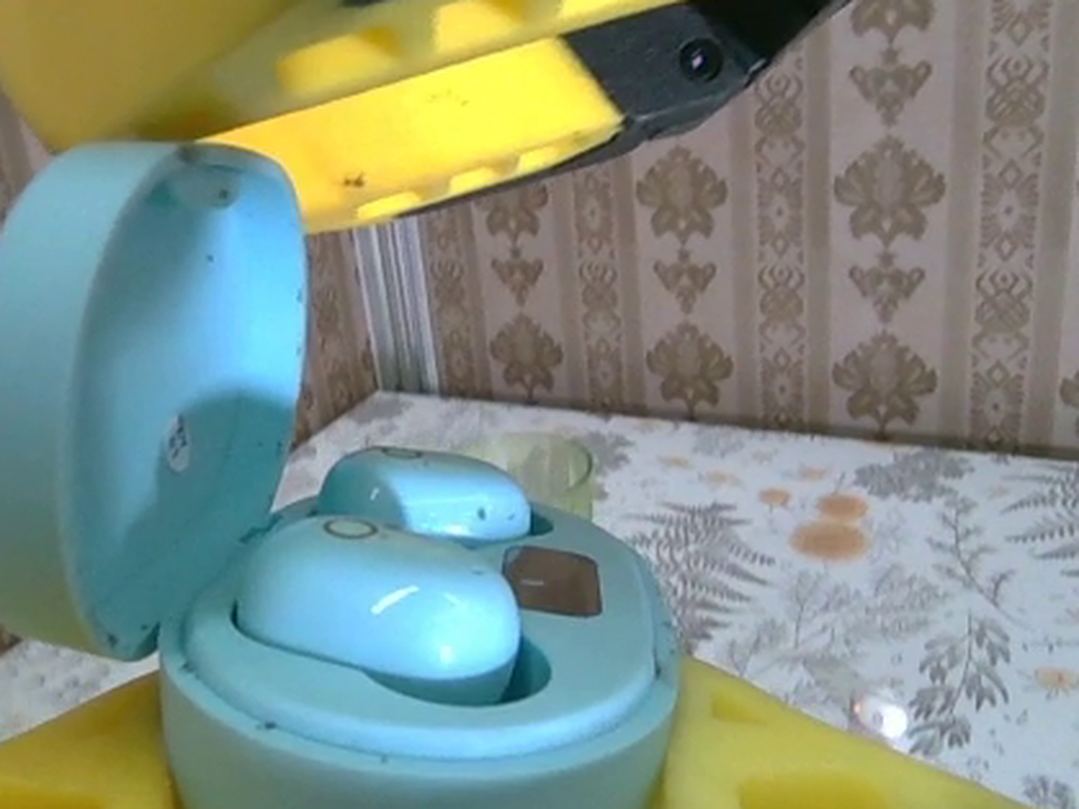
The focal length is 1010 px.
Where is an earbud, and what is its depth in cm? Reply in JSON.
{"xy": [408, 609], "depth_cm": 7.0}
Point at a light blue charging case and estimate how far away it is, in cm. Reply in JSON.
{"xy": [127, 385], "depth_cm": 7.6}
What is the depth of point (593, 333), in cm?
82.0
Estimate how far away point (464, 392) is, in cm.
91.2
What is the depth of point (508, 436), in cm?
74.8
